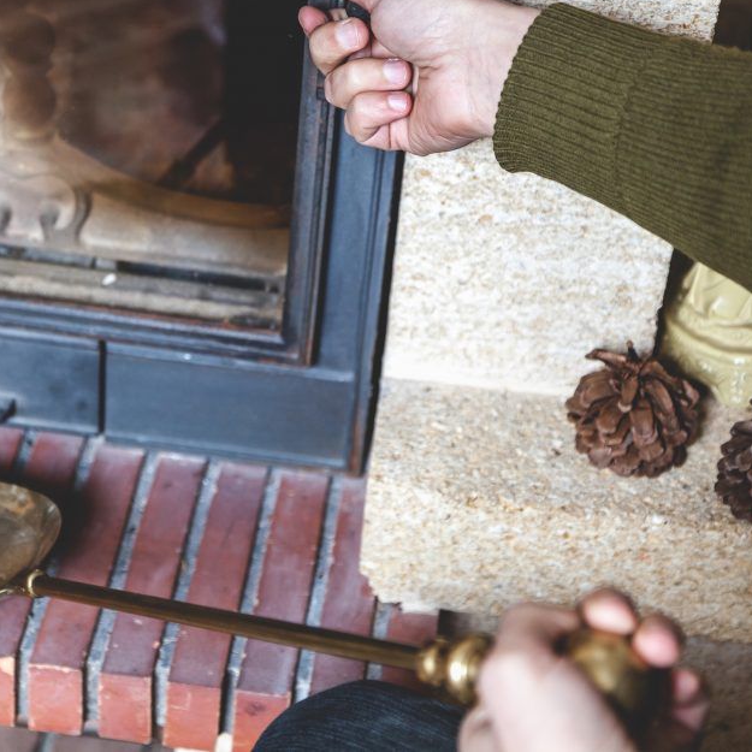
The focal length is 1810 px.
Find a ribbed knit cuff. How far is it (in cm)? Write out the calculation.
Pixel: (570, 98)
Endpoints: (545, 177), (597, 17)
Size in the image = sqrt((597 - 545)^2 + (177 - 17)^2) = 168 px
Real size: about 8.6 cm
Depth = focal length * real size / size in the image = 1810 * 8.6 / 168 = 92.7 cm
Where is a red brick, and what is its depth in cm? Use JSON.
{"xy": [11, 611], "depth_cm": 114.6}
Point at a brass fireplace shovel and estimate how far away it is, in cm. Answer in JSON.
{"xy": [13, 537], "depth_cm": 115.1}
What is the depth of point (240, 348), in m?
1.168
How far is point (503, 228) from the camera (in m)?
1.088
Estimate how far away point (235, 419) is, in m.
1.203
